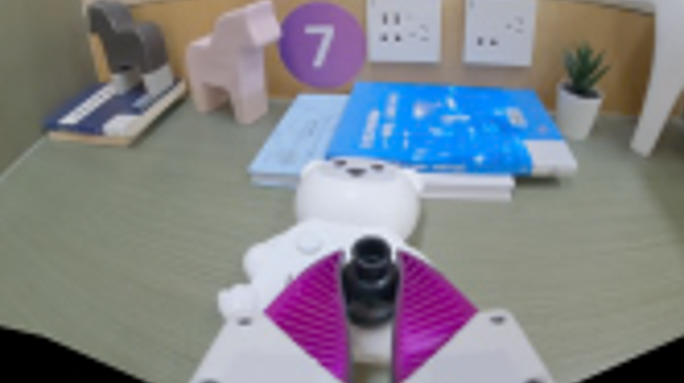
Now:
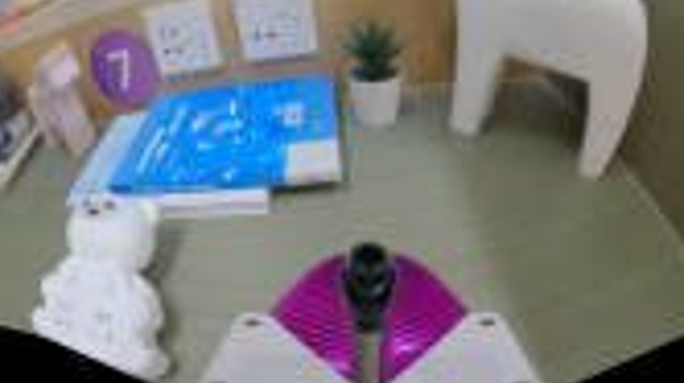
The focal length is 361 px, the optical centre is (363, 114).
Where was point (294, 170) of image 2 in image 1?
[540, 162]
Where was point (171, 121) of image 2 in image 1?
[384, 105]
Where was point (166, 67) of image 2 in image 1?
[377, 53]
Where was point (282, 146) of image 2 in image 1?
[518, 141]
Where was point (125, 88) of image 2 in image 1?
[317, 66]
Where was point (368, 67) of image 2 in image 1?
[575, 87]
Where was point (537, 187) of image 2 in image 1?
out of view
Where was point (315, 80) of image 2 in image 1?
[520, 92]
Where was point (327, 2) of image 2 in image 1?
[545, 22]
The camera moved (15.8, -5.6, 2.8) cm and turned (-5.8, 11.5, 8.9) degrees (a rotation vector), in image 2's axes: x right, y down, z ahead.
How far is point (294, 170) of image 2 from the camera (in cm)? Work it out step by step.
Match in image 1: (540, 162)
Lens distortion: too large to triangulate
Depth by eye ≈ 29.9 cm
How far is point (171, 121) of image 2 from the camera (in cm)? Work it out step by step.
Match in image 1: (384, 105)
Lens distortion: too large to triangulate
Depth by eye ≈ 37.2 cm
